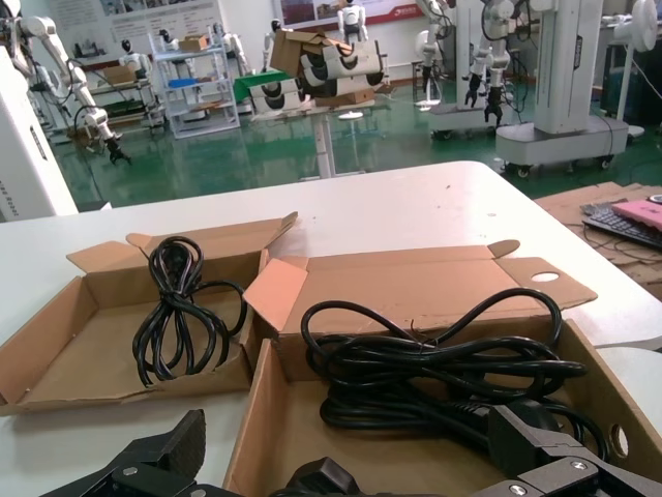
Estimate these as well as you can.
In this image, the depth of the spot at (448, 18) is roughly 294.9cm.
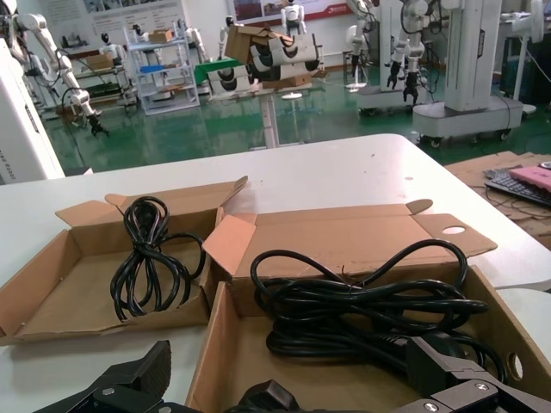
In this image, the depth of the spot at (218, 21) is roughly 508.3cm.
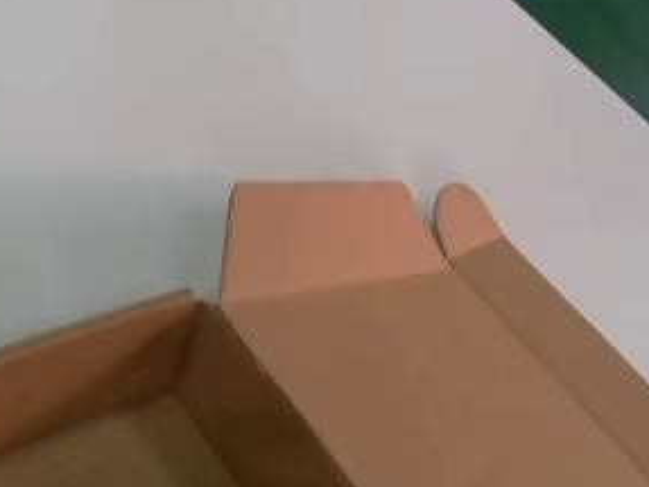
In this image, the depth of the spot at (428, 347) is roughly 38.7cm.
